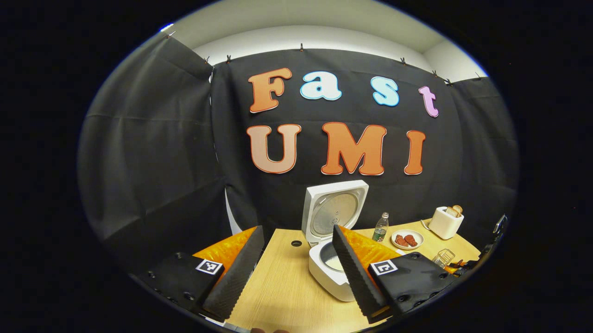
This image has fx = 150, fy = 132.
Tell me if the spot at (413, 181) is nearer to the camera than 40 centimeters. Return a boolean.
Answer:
False
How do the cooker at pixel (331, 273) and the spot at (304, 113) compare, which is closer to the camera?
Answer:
The cooker at pixel (331, 273).
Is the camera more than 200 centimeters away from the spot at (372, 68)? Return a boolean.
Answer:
False
